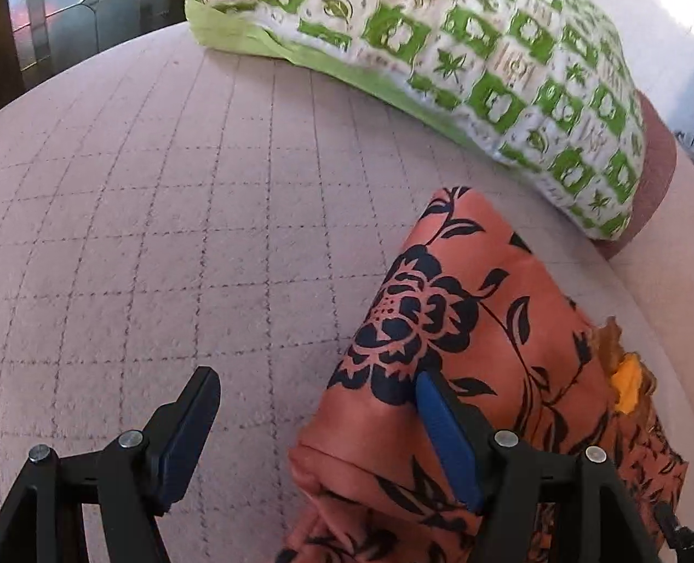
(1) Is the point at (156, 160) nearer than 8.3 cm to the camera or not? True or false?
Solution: False.
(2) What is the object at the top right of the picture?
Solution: It is a cushion with a green and white checked leaf pattern.
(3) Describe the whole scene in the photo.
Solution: A two-fingered black gripper reaches over a pale pinkish surface stitched in a grid. A crumpled orange-red cloth with a dark floral print lies near its right finger. A patterned cushion rests at the back.
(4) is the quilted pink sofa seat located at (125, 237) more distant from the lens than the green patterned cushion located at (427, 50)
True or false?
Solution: False.
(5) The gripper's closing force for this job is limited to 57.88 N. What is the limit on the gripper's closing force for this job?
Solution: The closing force is limited to 57.88 N.
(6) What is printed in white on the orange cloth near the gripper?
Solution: The print is black, not white; it shows flowers and leaves.
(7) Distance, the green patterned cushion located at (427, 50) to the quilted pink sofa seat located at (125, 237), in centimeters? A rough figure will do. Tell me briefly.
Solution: About 24 cm apart.
